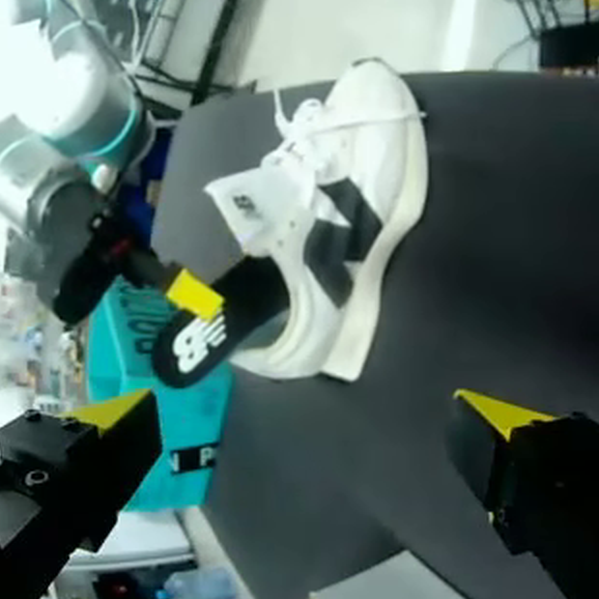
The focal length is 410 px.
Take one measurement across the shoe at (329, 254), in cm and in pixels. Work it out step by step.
Physical size ≈ 24.8 cm
Edge pixels: (305, 101), (349, 380)
Apparent size = √((349 - 305)² + (380 - 101)²) = 282 px
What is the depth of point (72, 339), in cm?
266.7
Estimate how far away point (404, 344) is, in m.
0.32
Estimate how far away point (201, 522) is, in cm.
234.7
